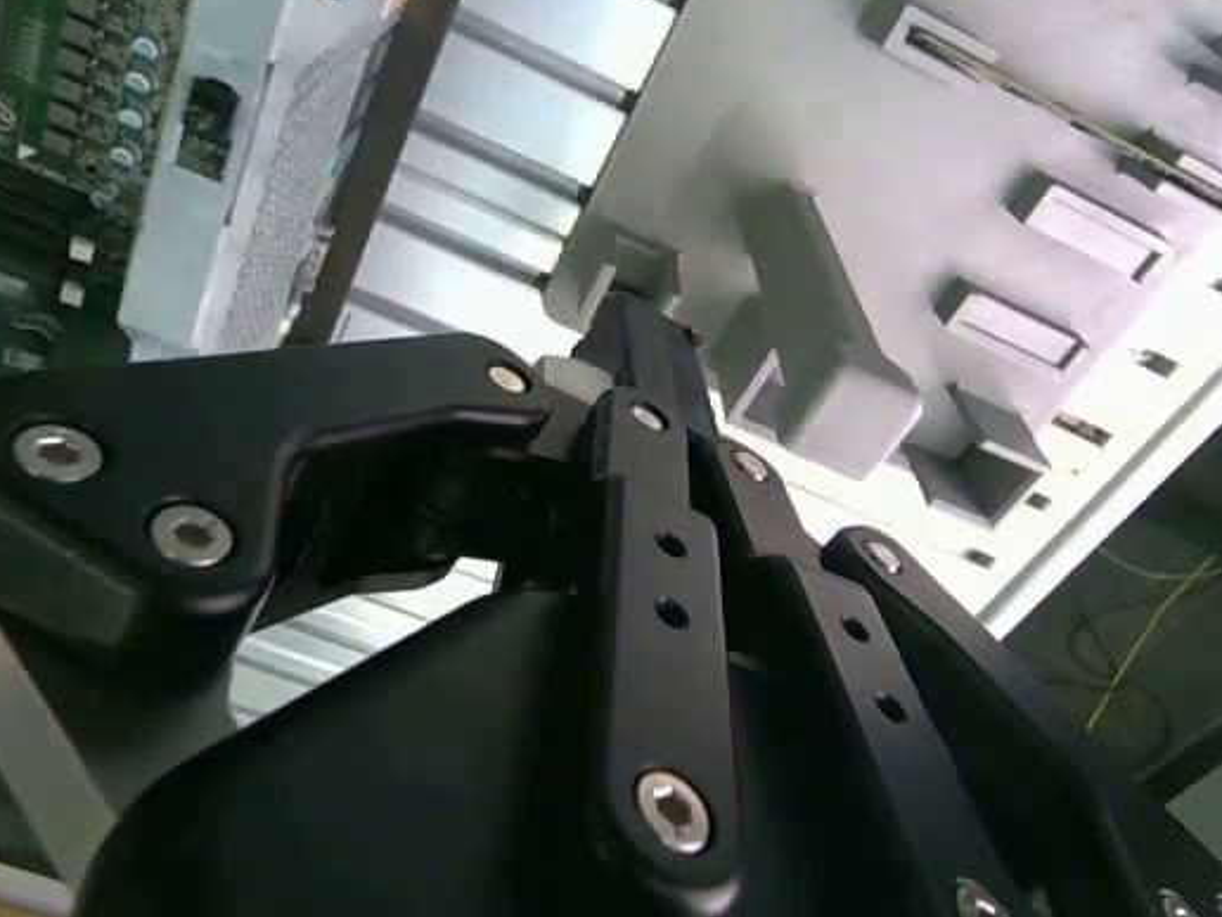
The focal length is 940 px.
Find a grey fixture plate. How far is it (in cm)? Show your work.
Location: (770, 91)
Opposite edges: (670, 39), (1158, 281)
Size in the image = √((1158 − 670)² + (281 − 39)²) = 545 px
True size ≈ 20.3 cm
Depth = focal length × true size ÷ size in the image = 940 × 20.3 ÷ 545 = 35.0 cm
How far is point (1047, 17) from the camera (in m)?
0.314
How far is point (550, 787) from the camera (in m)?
0.071
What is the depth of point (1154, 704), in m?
1.667
